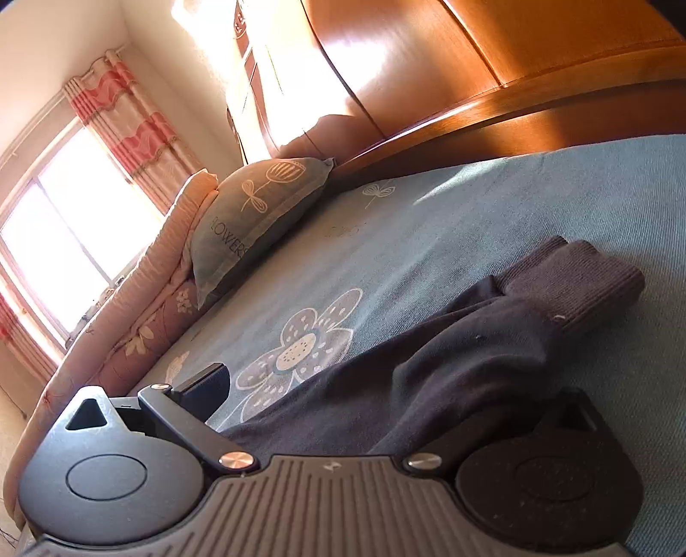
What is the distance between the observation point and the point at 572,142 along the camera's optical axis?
21.3 centimetres

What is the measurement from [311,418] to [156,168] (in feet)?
7.782

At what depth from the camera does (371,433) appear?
0.450 feet

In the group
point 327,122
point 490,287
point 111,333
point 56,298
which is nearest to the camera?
point 490,287

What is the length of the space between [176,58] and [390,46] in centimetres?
187.3

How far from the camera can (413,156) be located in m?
0.436

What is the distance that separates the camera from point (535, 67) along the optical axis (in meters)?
0.190

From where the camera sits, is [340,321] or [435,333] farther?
[340,321]

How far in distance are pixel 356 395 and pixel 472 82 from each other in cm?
32.8

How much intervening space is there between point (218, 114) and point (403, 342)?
2.081 metres

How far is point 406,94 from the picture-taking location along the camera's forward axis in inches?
14.31

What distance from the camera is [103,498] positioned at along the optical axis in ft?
0.117

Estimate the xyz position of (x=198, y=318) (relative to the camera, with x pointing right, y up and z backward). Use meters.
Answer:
(-0.341, -0.060, -0.767)

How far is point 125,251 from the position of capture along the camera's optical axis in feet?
6.930

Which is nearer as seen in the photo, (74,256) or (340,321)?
(340,321)

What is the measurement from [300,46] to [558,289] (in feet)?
2.007

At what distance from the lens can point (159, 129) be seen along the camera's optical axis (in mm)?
1877

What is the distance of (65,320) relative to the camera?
200.6 centimetres

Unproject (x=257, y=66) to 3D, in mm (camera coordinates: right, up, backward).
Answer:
(-209, 642, -713)

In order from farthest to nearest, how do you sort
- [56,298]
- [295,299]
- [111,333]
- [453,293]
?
[56,298] → [111,333] → [295,299] → [453,293]

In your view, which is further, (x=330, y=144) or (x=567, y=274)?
(x=330, y=144)

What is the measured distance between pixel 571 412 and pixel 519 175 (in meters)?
0.241

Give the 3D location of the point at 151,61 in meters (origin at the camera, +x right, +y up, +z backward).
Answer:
(-1.453, 1.887, -1.755)
